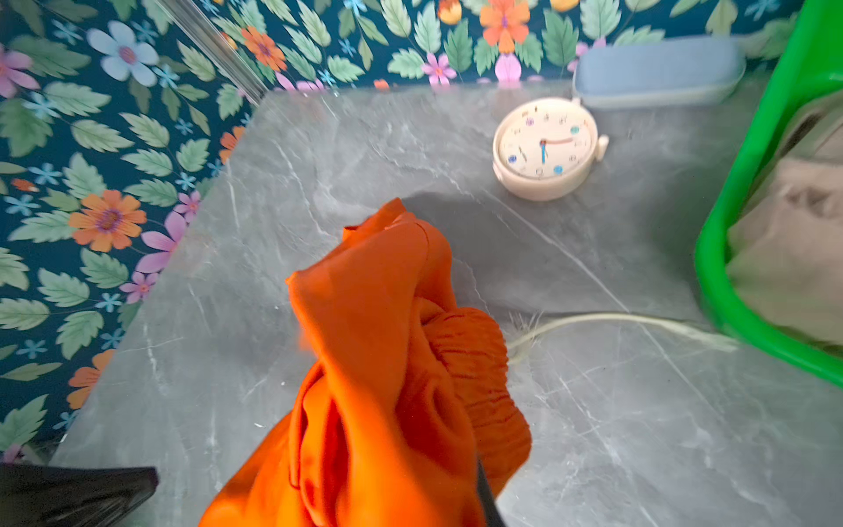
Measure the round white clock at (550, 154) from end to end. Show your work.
True span ≈ 13.0 cm
Edges: (516, 108), (575, 188)
Span in the image = √((575 - 516)² + (188 - 108)²) = 99 px
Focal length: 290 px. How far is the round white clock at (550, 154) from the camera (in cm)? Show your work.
Depth = focal length × true span / span in the image = 290 × 13.0 / 99 = 38.1 cm
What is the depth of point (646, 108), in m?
0.379
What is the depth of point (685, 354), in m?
0.276
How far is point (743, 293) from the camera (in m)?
0.208
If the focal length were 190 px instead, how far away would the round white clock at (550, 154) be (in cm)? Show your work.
Depth = focal length × true span / span in the image = 190 × 13.0 / 99 = 24.9 cm
